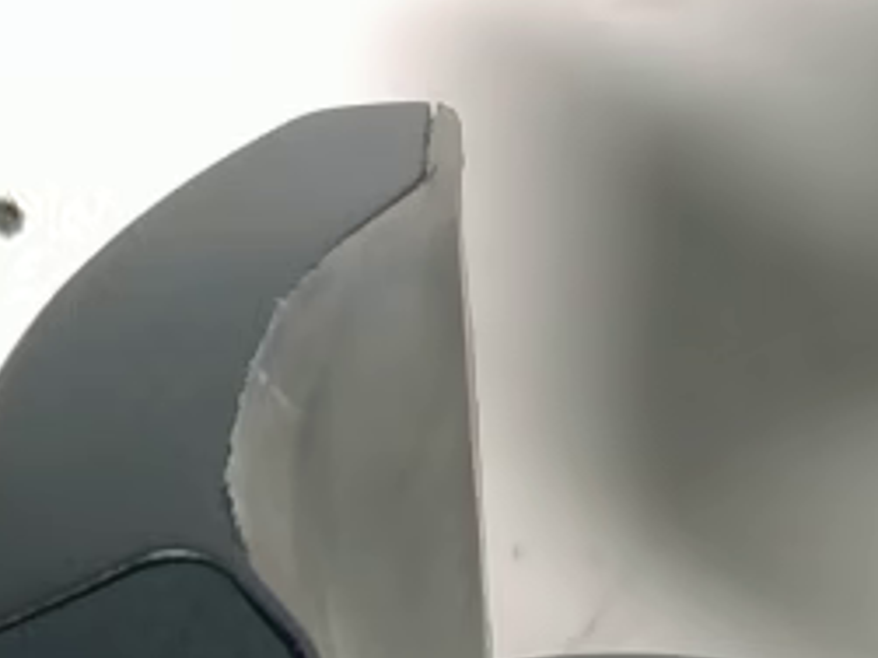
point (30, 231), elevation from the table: 0 cm
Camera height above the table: 23 cm
